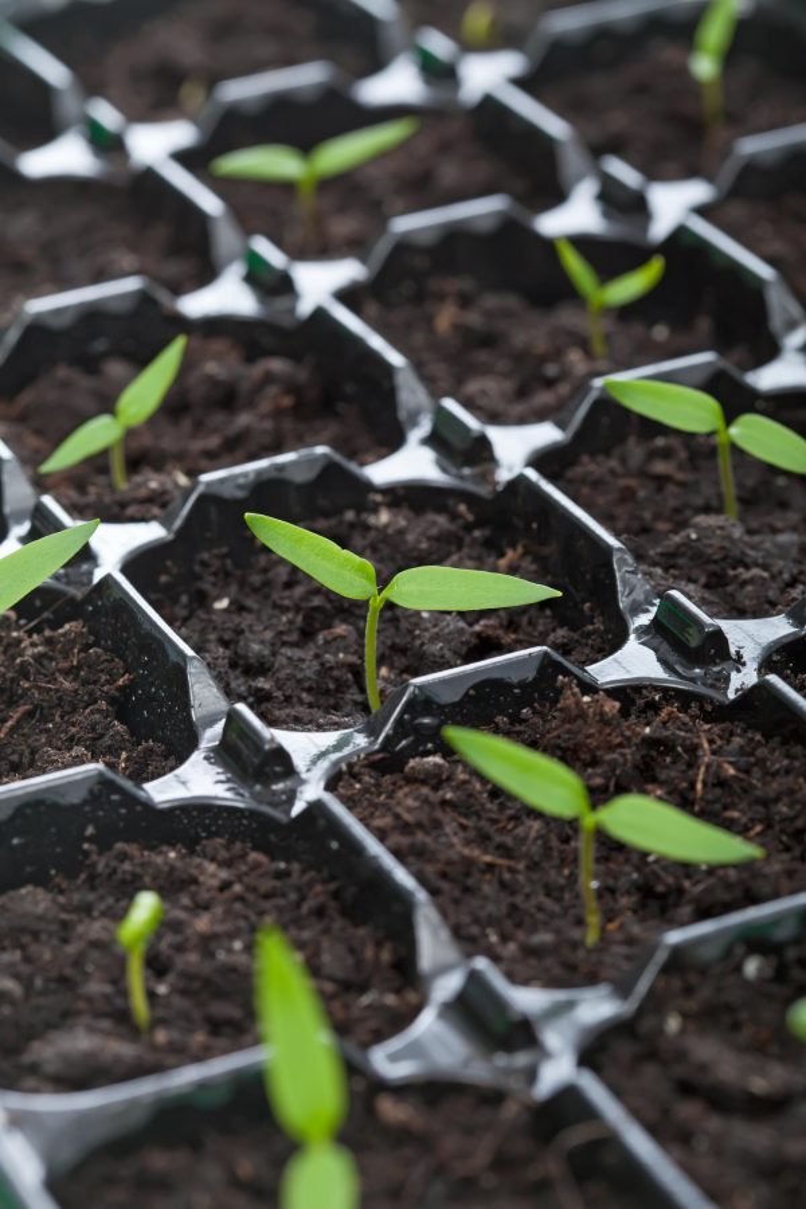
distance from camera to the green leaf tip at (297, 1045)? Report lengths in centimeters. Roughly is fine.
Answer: About 23 cm
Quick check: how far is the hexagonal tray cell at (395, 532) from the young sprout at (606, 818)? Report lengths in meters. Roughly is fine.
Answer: About 0.08 m
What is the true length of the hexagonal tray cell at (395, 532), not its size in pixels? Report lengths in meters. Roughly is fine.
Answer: About 0.06 m
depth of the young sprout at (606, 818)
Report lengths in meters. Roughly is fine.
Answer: About 0.27 m
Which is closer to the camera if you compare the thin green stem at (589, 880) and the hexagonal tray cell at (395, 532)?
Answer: The thin green stem
